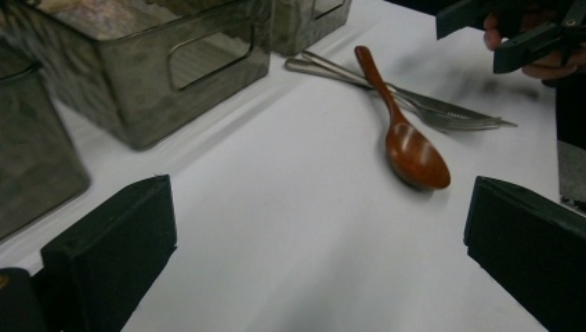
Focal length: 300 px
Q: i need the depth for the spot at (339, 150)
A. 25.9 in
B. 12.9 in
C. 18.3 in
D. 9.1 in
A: D
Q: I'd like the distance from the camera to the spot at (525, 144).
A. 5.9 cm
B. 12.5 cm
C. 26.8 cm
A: C
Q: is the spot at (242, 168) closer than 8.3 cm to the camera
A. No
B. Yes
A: A
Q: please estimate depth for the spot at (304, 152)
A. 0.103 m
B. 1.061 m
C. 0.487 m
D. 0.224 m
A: D
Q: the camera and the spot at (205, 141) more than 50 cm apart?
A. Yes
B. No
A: B
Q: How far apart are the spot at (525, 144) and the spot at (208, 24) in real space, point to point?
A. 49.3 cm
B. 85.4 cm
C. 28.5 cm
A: C
